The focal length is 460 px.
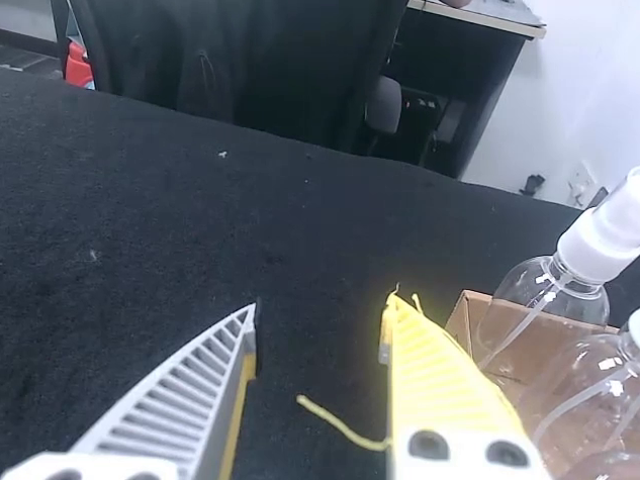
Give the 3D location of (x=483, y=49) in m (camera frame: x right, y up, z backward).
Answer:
(0.551, 0.643, -1.560)

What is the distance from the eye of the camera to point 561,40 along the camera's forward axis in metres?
1.552

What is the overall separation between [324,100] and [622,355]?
1.960 feet

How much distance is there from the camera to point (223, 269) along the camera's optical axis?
0.364 m

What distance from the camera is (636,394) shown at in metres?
0.156

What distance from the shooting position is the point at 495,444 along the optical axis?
0.078 m

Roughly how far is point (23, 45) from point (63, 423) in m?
2.231

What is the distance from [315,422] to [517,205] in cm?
36.9

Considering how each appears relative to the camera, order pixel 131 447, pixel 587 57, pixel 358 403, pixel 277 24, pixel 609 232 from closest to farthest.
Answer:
pixel 131 447
pixel 609 232
pixel 358 403
pixel 277 24
pixel 587 57

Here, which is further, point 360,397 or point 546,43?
point 546,43

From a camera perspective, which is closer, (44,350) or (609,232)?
(609,232)

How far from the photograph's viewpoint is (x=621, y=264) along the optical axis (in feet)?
0.514

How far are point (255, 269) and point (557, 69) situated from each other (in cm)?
162.6

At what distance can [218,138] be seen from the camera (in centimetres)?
52.0

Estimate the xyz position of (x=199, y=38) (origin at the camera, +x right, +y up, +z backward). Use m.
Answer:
(-0.164, 0.273, -0.620)

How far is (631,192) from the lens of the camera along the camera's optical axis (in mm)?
146

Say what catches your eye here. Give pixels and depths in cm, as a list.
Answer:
- bottle [563, 291]: 17.4 cm

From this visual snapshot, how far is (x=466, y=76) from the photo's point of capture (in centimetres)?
162.5
